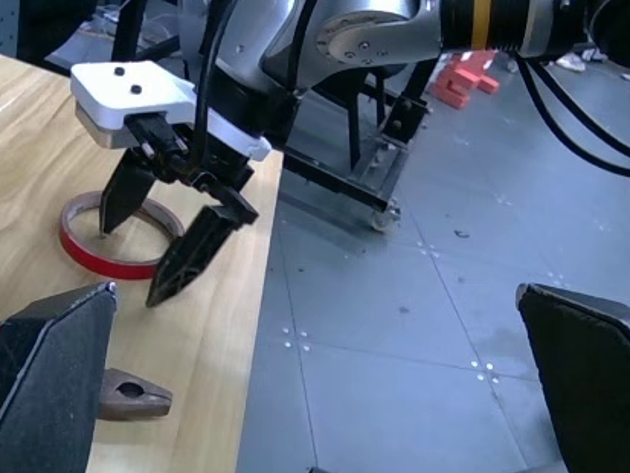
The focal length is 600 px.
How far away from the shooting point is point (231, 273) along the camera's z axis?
393 mm

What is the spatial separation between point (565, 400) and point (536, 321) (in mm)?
16

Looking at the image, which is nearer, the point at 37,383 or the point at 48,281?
the point at 37,383

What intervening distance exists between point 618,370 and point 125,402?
0.239m

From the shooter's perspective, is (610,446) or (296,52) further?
(296,52)

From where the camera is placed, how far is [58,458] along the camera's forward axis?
0.073 m

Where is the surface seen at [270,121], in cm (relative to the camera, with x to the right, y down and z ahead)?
(-2.5, -6.5, 34.4)

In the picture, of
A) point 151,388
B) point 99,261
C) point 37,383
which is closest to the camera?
point 37,383

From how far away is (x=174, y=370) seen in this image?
311 millimetres

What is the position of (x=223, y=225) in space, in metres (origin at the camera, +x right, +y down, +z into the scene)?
(-0.051, -0.006, 0.336)

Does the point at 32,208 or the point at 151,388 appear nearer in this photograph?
the point at 151,388

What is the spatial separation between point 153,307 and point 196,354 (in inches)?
1.65

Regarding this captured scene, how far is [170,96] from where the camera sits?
322 millimetres

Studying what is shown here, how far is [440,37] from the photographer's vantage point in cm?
30.9

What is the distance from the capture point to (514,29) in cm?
30.5

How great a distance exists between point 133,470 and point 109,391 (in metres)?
0.038

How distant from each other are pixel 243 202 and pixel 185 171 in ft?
0.130

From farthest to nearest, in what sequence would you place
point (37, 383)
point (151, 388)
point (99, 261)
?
1. point (99, 261)
2. point (151, 388)
3. point (37, 383)

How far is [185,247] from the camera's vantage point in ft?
1.119

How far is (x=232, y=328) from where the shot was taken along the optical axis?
0.353 m

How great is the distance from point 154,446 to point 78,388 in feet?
0.681

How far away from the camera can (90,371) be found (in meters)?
0.089

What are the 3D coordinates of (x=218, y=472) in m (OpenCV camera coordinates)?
(-0.045, 0.111, 0.273)
